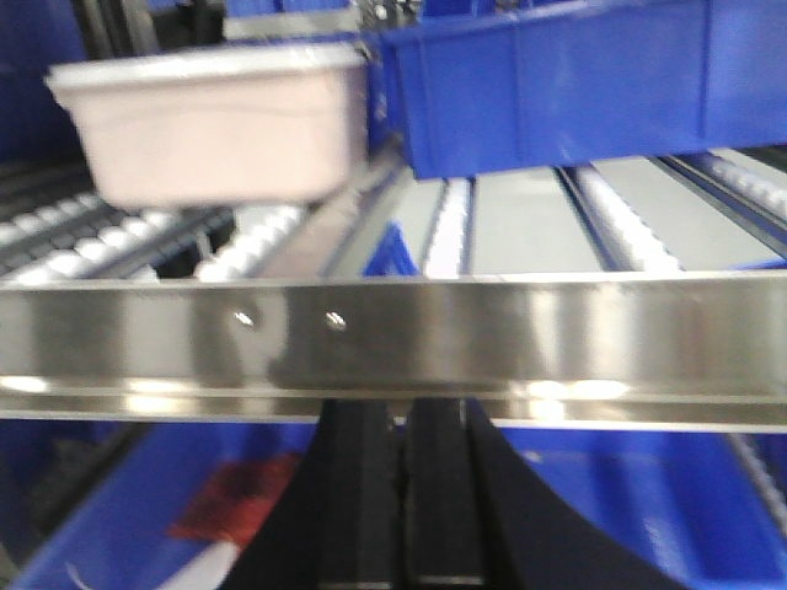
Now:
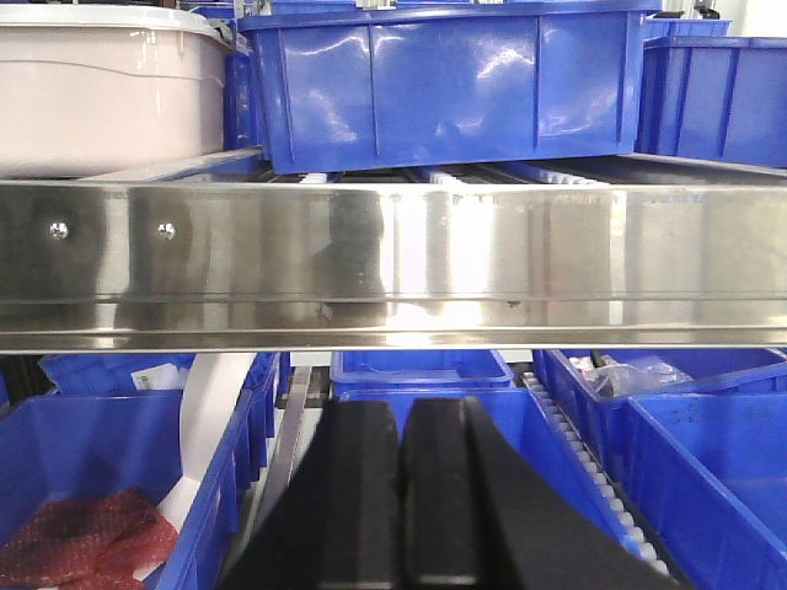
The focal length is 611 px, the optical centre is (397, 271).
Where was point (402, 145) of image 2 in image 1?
[548, 147]
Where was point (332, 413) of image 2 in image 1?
on the gripper
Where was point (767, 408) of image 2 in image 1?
out of view
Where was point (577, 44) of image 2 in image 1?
[754, 25]
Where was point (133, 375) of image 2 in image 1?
hidden
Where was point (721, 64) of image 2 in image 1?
out of view
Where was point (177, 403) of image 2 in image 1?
hidden
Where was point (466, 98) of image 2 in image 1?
[620, 94]
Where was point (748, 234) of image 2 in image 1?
out of view
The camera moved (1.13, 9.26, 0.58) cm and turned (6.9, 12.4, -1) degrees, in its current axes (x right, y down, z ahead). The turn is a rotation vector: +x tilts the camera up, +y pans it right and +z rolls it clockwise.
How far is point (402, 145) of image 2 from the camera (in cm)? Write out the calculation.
In image 1: (548, 147)
Lens distortion: small
Corrected for the turn = (548, 147) rotated by (-6.9, -12.4, 1) degrees = (413, 226)
Parallax in y = 226 - 145 = 81 px
Pixels from centre = 226 - 271 = -45 px
Depth = (focal length · move down - pixels from centre · move ahead) / parallax = (611 · 9.26 - (-45) · 0.58) / 81 = (5657.86 - (-26.1)) / 81 = 5683.96 / 81 = 70.2 cm
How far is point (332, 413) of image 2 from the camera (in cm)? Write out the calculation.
In image 1: it moves with the camera, so can't triangulate
Depth ≈ 10.8 cm
